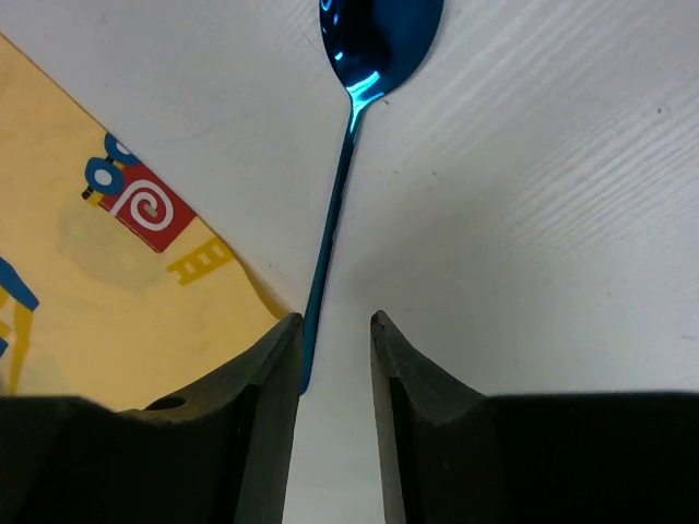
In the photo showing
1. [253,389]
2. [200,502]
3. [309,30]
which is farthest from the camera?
[309,30]

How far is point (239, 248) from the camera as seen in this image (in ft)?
0.66

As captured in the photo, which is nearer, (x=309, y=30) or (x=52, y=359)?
(x=309, y=30)

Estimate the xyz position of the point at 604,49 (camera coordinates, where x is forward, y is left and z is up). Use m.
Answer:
(0.142, -0.084, 0.072)

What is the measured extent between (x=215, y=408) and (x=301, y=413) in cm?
18.5

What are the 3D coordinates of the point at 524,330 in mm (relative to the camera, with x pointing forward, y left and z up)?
(195, -79, -30)

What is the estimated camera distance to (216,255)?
0.21 meters

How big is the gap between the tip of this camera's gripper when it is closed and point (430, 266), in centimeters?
5.9

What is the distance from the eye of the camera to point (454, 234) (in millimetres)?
180

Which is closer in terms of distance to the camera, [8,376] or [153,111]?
[153,111]

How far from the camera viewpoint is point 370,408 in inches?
9.19

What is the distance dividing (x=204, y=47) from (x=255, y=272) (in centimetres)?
9.7

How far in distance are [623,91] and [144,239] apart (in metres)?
0.21

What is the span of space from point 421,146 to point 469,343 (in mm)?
95

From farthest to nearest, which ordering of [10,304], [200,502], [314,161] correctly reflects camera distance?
[10,304]
[314,161]
[200,502]

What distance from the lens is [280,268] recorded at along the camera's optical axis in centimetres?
20.3

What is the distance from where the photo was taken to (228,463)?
0.07 m

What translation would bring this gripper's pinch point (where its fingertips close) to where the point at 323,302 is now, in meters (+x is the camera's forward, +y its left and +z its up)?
(0.058, 0.008, 0.001)

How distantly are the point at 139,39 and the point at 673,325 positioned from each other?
0.25 meters

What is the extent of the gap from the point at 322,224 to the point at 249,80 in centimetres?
6.4

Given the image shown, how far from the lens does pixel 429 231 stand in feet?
0.60

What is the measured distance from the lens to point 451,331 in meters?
0.20

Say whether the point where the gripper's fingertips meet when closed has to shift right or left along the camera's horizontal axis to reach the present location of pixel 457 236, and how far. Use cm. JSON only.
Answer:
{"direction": "right", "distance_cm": 4.9}

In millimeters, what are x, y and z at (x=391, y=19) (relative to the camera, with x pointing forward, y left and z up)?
(146, -14, 84)

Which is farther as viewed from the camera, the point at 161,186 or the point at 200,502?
the point at 161,186

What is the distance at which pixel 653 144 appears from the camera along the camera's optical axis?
0.15m

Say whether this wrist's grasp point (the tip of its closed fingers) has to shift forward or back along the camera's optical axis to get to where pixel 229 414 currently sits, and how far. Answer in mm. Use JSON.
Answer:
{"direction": "back", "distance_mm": 81}
